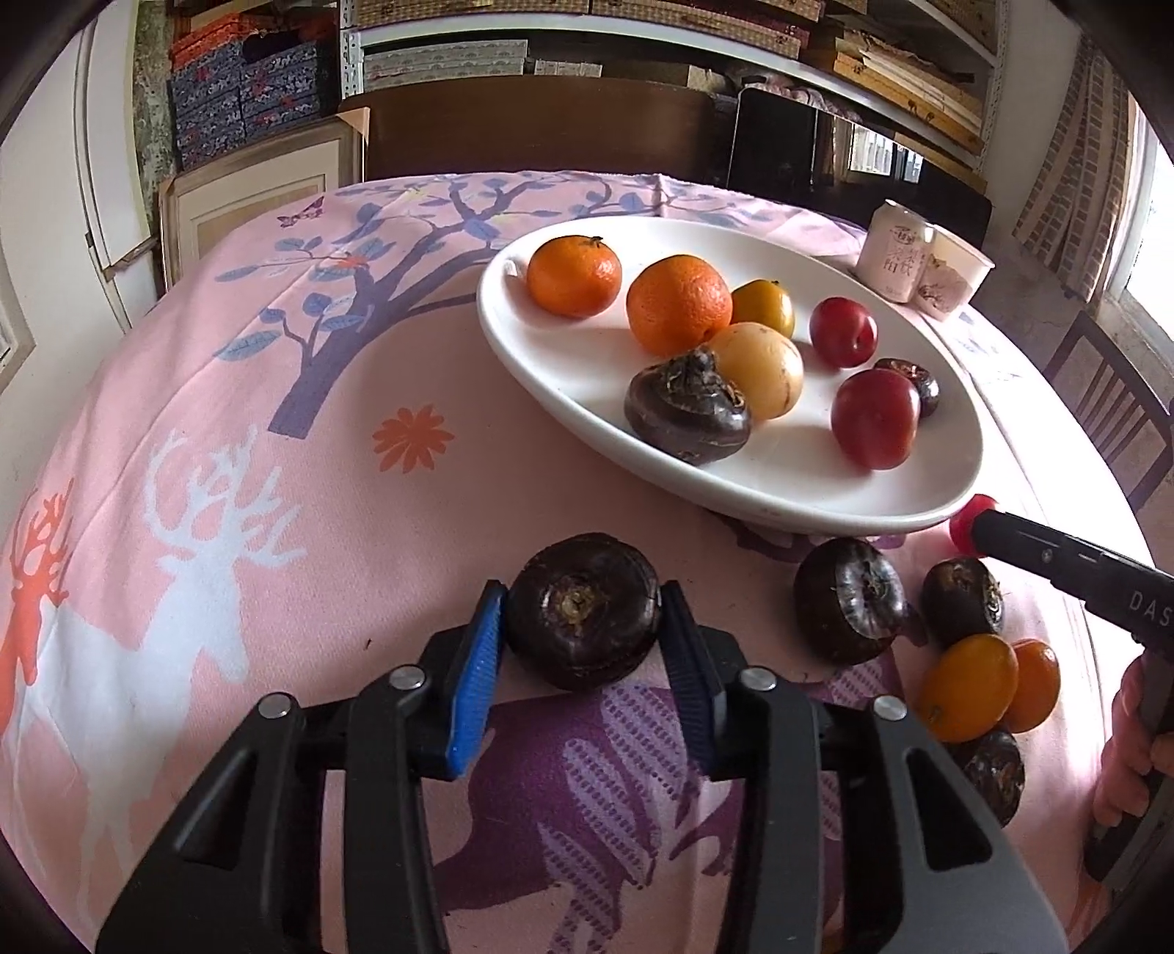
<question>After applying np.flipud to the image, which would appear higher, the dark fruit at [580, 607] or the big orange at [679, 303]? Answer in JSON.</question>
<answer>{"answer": "the dark fruit"}</answer>
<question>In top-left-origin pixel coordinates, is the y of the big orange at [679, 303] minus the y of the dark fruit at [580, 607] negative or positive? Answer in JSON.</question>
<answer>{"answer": "negative"}</answer>
